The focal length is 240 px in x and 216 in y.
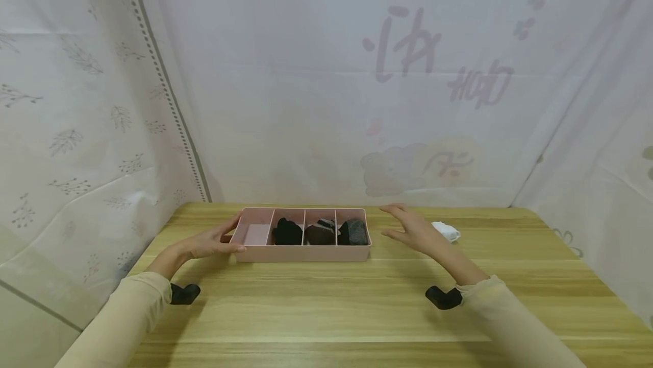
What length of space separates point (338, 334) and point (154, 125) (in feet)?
1.862

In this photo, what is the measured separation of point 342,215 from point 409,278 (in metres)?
0.211

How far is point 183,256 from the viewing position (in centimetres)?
40.5

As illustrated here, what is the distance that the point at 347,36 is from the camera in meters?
0.395

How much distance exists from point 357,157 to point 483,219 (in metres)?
0.423

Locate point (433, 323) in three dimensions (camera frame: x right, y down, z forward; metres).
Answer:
(0.182, 0.282, 0.432)

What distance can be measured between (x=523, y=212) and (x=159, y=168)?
95.0 centimetres

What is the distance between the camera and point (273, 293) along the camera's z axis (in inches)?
18.00

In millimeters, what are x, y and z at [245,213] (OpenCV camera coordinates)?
(-217, 80, 585)

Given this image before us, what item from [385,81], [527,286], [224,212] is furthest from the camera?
[224,212]

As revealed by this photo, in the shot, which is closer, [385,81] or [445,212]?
[385,81]

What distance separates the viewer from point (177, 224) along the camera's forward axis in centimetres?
57.9

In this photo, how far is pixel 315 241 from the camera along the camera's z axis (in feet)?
1.799

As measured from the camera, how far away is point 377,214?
672 mm

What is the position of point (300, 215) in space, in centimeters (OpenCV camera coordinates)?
(-7.9, 8.5, 57.4)

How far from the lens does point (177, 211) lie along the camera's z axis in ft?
2.088

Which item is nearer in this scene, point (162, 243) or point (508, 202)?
point (162, 243)

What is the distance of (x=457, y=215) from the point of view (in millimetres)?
677

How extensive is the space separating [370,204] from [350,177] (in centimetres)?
12.6

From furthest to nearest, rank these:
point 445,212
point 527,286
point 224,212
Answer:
1. point 445,212
2. point 224,212
3. point 527,286

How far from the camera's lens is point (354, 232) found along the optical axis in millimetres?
527

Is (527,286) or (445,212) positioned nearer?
(527,286)

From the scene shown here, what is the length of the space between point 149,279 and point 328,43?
19.13 inches
